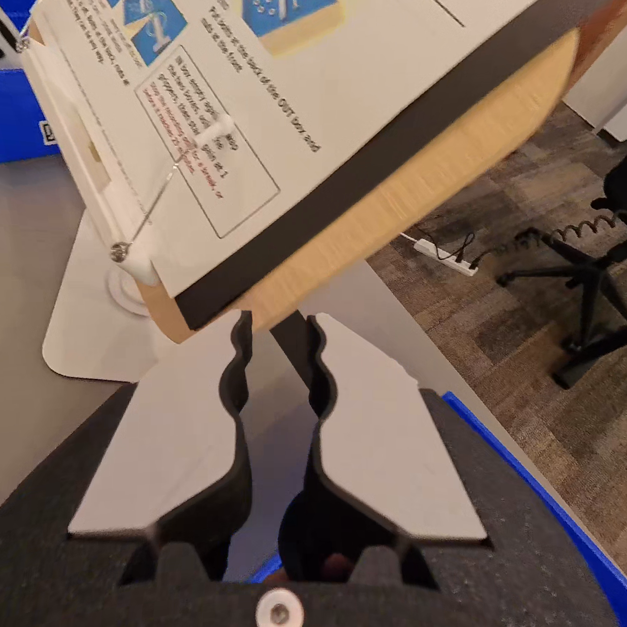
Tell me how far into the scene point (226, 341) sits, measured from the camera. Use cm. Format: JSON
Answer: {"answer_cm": 10.6}
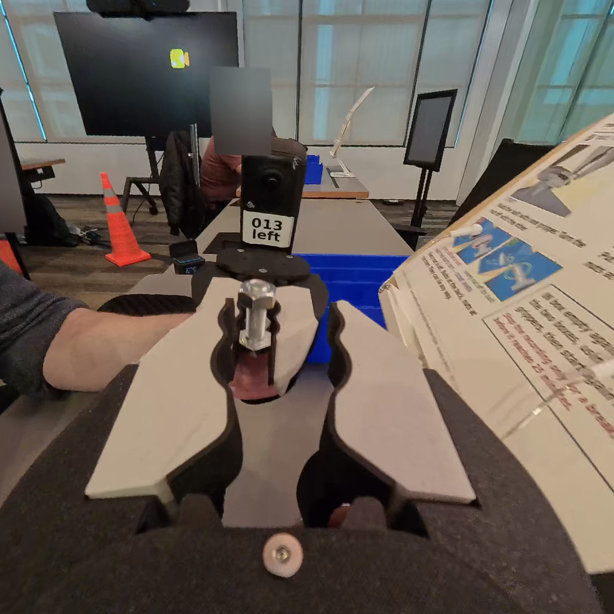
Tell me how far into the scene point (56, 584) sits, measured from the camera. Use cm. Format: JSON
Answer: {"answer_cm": 4.1}
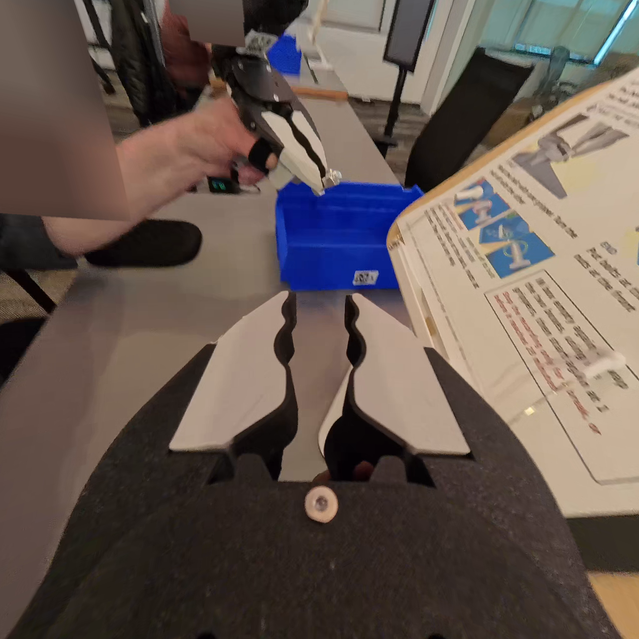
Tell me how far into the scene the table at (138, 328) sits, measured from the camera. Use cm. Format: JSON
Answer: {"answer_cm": 38.5}
